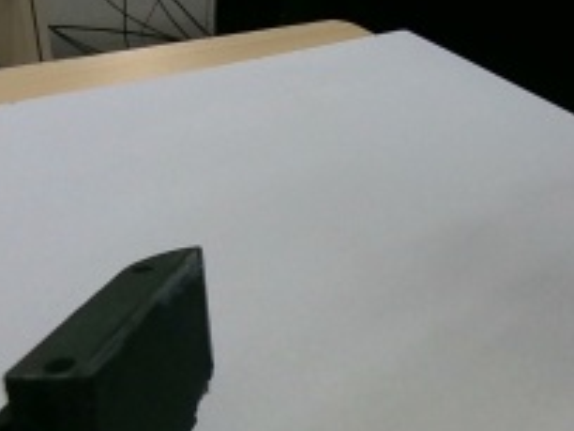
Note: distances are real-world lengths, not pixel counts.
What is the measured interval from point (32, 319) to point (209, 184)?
136mm

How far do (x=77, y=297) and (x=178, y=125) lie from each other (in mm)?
177

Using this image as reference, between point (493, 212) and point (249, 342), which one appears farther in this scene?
point (493, 212)

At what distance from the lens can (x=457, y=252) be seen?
0.361 meters

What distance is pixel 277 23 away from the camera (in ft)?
5.288

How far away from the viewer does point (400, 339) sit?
0.299m

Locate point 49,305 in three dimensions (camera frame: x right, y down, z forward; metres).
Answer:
(-0.108, 0.042, 0.303)

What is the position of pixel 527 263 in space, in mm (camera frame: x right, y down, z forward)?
(148, 29, 357)

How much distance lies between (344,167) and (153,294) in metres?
0.361

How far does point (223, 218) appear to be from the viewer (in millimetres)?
367

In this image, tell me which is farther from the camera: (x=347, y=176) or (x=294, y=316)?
(x=347, y=176)

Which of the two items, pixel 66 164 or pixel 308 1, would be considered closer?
pixel 66 164

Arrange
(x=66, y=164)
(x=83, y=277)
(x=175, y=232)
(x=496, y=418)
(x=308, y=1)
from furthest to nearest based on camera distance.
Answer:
(x=308, y=1) → (x=66, y=164) → (x=175, y=232) → (x=83, y=277) → (x=496, y=418)

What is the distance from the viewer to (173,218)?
1.190 feet

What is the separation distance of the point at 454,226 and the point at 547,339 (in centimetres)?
10.1

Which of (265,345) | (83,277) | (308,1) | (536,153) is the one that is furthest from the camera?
(308,1)

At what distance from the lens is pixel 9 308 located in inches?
11.77

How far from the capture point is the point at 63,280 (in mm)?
316

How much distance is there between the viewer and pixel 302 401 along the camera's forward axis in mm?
266

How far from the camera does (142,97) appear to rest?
1.567 ft

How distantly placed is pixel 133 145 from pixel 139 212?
76 millimetres

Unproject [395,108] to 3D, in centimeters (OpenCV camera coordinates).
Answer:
(9.3, -9.1, 51.5)

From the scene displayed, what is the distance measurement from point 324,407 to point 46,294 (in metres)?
0.142
